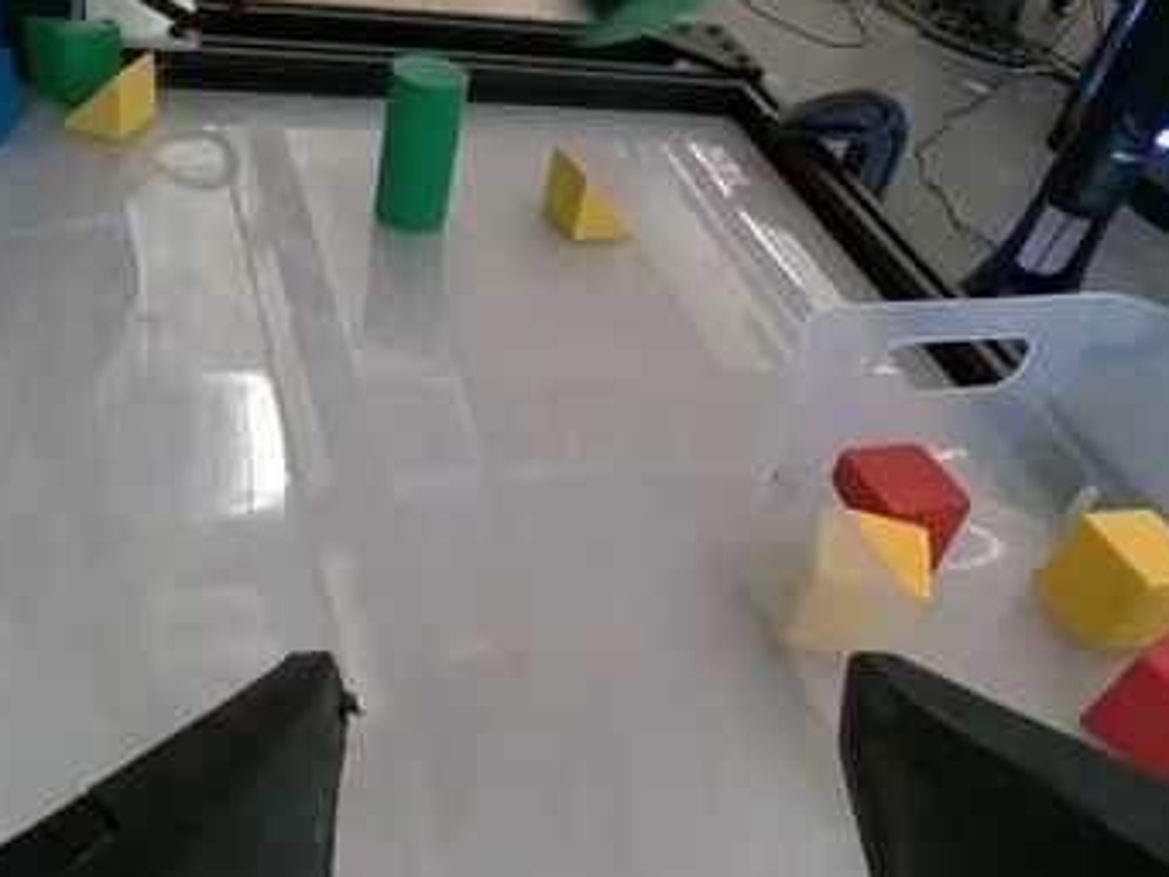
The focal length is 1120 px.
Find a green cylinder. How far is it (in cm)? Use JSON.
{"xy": [426, 104], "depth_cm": 43.3}
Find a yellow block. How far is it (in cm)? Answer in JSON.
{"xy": [1129, 580], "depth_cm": 32.7}
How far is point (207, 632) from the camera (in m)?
0.298
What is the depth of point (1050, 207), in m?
2.141
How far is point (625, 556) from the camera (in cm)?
34.5
